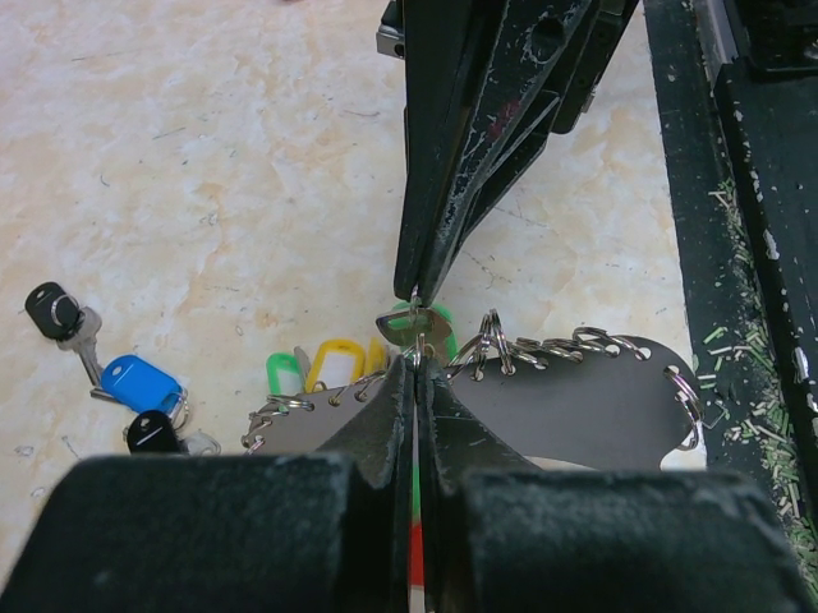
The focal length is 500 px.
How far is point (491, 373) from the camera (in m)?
0.164
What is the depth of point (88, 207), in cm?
32.9
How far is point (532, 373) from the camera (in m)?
0.163
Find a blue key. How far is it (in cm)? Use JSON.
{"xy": [134, 382], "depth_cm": 24.8}
